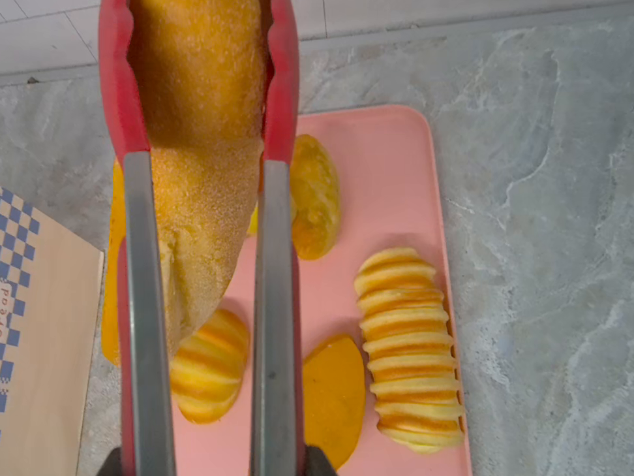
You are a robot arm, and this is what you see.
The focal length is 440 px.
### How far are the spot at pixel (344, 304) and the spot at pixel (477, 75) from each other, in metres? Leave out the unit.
0.26

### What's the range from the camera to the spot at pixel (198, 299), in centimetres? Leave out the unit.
14

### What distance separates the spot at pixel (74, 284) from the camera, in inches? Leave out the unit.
16

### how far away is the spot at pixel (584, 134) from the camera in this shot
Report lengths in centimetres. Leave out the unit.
45

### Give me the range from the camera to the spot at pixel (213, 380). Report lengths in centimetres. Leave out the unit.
36

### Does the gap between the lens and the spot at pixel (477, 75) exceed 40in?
no

